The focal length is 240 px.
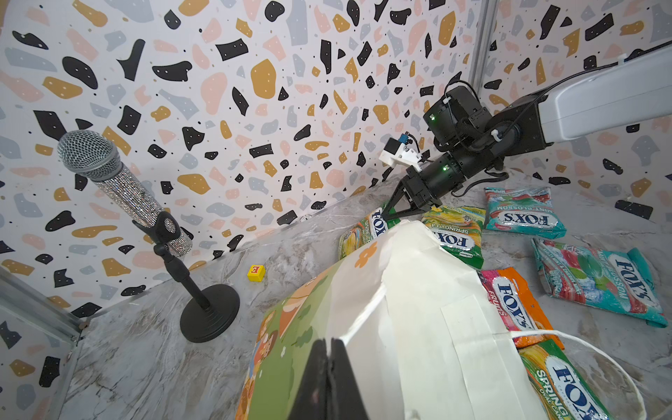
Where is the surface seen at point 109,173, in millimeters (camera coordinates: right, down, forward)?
(-269, -56, 283)

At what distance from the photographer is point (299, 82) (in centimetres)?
51.3

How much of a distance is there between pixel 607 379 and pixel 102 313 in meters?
0.93

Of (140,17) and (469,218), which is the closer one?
(140,17)

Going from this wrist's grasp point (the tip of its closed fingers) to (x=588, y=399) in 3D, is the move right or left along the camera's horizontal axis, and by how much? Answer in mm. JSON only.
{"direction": "right", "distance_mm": 312}

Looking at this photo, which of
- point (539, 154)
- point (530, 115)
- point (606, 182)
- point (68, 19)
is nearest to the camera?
point (530, 115)

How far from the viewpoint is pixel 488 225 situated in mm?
514

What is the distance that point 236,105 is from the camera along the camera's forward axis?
0.48 m

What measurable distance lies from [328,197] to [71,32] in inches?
21.57

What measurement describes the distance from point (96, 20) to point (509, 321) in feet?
2.44

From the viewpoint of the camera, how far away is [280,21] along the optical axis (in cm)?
44.7

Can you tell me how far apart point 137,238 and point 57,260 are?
131mm

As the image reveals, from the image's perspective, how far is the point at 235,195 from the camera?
56.9cm

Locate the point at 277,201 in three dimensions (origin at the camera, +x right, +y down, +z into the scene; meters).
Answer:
(-0.147, -0.050, 0.630)

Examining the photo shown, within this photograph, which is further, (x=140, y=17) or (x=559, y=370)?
(x=140, y=17)

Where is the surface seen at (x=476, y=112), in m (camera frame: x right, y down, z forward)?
(0.216, -0.152, 0.347)

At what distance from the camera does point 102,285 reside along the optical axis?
1.712 ft

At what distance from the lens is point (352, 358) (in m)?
0.12

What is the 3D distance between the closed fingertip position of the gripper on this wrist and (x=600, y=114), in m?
0.35

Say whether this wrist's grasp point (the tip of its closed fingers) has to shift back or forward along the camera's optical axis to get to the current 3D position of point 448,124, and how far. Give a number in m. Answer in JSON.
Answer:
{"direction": "forward", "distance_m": 0.273}

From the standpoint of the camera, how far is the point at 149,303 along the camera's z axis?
522 mm

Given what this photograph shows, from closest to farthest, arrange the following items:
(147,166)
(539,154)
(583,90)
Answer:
(583,90) < (147,166) < (539,154)

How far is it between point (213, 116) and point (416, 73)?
52.6cm

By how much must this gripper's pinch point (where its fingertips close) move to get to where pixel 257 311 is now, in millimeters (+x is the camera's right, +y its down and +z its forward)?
(-147, 115, 372)

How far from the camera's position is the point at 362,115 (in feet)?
2.04

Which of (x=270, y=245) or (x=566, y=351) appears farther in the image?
(x=270, y=245)

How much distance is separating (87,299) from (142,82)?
0.46 metres
